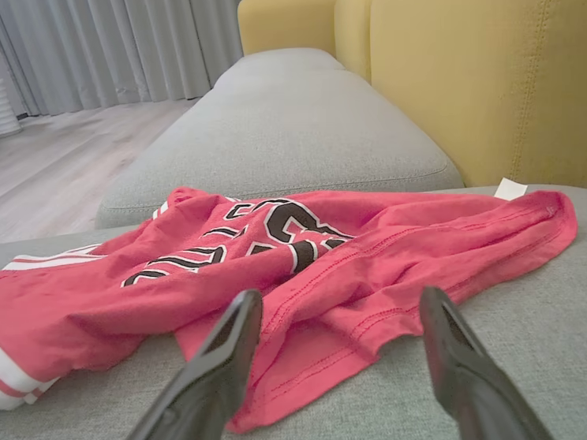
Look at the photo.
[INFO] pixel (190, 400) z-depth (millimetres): 70
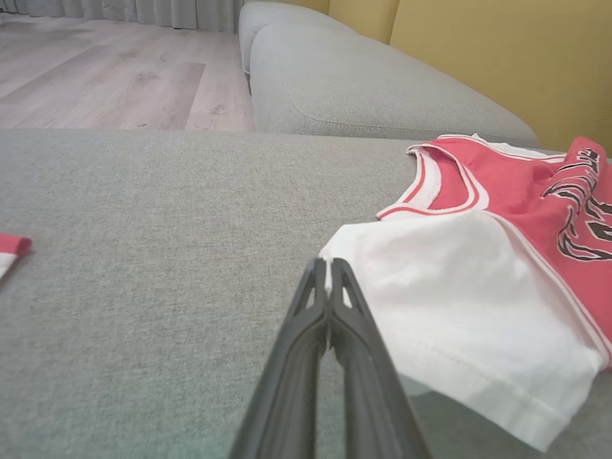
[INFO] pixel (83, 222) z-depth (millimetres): 185
